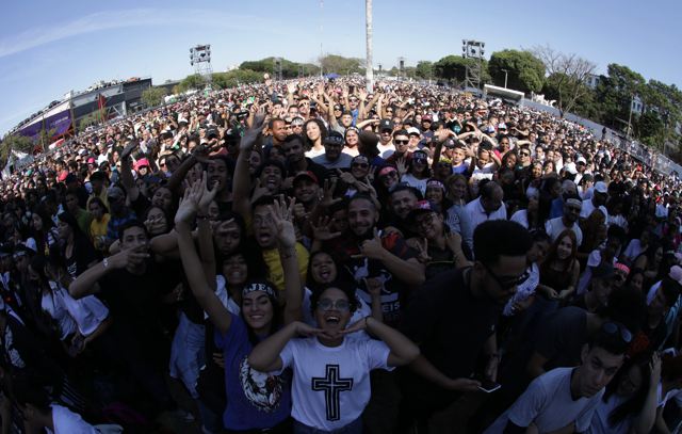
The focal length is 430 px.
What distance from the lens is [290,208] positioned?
2738 millimetres

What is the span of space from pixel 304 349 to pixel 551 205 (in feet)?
13.9

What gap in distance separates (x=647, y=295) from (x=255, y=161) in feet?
13.1

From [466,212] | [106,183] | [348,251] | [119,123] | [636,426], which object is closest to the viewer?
[636,426]

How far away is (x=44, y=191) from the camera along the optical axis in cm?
927

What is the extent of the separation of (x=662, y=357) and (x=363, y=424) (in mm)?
1781

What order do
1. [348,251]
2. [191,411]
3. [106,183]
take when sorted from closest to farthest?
[348,251] → [191,411] → [106,183]

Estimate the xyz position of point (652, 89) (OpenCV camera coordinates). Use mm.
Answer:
(36834, -15111, 51000)

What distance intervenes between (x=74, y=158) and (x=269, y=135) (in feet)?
30.9

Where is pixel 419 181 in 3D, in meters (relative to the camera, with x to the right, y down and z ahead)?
(0.93, -0.42, 5.12)

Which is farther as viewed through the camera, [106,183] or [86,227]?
[106,183]

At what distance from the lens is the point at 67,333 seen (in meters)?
3.39

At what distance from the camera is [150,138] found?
479 inches

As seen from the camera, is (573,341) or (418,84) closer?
(573,341)

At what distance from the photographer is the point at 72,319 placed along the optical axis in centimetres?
334

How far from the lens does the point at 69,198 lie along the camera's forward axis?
208 inches

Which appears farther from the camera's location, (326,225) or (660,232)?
(660,232)

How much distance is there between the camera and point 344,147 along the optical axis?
248 inches

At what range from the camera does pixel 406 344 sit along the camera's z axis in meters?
2.23

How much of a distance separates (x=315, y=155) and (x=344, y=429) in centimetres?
420

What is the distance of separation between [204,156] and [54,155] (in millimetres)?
20428

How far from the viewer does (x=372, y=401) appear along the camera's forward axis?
3707 millimetres

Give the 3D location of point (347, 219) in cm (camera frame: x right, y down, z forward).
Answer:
(5, 2, 321)
